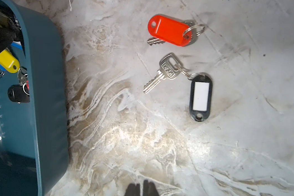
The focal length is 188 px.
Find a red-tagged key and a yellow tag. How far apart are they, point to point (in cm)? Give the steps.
Red-tagged key: at (169, 30), depth ≈ 20.0 cm
Yellow tag: at (8, 60), depth ≈ 26.7 cm
Difference in the image plane ≈ 21.8 cm
Depth difference = 26.7 - 20.0 = 6.7 cm
Total distance = sqrt(difference in the image plane^2 + depth difference^2) = sqrt(21.8^2 + 6.7^2) = 22.8 cm
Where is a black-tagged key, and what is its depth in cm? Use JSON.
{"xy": [200, 96], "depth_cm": 20.2}
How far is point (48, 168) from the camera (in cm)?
21.9
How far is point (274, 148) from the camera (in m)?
0.190
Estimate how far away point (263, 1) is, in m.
0.174
